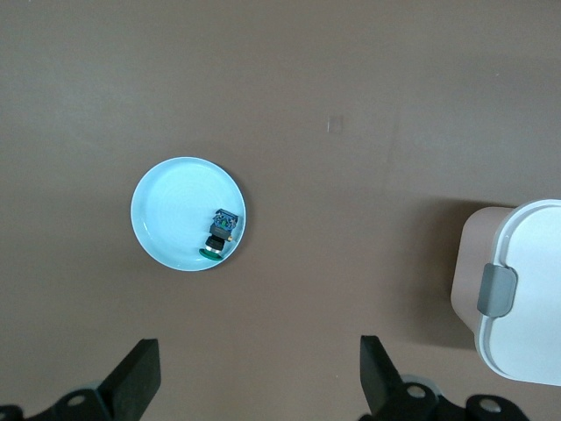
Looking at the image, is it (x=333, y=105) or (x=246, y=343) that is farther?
(x=246, y=343)

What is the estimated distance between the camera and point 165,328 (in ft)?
1.916

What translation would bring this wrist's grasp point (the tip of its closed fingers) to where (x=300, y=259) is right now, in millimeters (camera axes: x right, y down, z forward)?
(38, 12, 399)

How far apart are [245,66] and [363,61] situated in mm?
181

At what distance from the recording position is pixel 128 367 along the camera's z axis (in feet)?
0.403

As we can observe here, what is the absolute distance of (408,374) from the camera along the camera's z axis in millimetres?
588

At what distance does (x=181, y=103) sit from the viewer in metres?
0.533

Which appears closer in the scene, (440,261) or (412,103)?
(412,103)

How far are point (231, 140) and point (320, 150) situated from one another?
0.141 meters

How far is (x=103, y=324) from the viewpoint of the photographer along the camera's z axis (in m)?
0.585

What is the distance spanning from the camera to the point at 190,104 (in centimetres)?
53.3

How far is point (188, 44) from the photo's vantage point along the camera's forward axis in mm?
521

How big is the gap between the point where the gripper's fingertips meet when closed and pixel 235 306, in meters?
0.429

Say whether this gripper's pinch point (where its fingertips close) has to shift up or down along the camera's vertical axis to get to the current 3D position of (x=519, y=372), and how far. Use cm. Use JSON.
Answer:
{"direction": "down", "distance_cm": 13.9}

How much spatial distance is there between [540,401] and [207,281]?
616mm

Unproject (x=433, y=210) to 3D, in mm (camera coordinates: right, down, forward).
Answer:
(244, -7, 549)

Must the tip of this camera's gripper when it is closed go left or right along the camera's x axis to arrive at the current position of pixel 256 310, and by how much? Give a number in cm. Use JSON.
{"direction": "left", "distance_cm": 3.5}

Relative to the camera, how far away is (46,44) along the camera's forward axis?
525 millimetres

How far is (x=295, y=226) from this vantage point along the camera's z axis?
0.556 m

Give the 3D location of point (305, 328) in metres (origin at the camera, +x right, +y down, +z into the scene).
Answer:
(0.038, 0.195, 0.580)

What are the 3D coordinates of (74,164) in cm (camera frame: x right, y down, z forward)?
(-33.9, -8.1, 54.8)

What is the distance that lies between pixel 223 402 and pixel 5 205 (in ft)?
1.640

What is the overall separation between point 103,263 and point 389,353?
512mm

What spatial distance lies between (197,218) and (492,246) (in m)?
0.425

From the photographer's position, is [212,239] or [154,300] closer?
[212,239]
